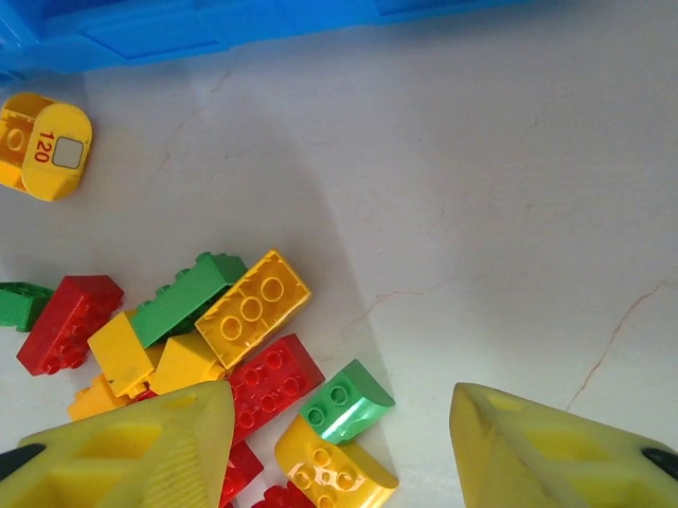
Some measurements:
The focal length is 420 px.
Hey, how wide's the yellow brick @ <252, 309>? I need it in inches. 1.3
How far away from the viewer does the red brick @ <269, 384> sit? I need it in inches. 8.6
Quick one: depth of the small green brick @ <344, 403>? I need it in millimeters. 196
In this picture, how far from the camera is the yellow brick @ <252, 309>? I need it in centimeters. 22.2
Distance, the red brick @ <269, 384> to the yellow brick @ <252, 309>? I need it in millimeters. 40
